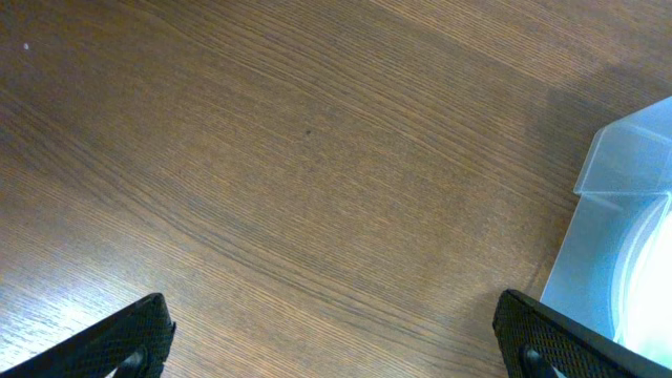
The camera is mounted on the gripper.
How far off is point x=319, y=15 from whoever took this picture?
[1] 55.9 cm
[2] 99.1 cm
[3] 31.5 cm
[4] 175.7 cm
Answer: [3]
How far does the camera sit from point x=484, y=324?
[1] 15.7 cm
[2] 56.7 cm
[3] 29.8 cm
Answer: [3]
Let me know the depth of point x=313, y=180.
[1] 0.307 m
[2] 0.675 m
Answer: [1]
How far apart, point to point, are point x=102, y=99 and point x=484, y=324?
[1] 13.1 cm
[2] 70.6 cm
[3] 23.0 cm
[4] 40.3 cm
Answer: [4]
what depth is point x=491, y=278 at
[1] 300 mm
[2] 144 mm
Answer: [1]
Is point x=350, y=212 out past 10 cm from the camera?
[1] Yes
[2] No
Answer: [1]
